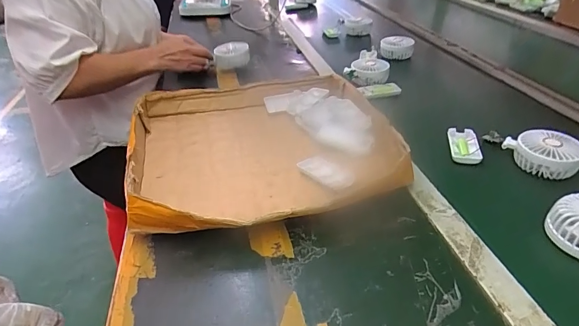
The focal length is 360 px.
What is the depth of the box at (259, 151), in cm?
60.3
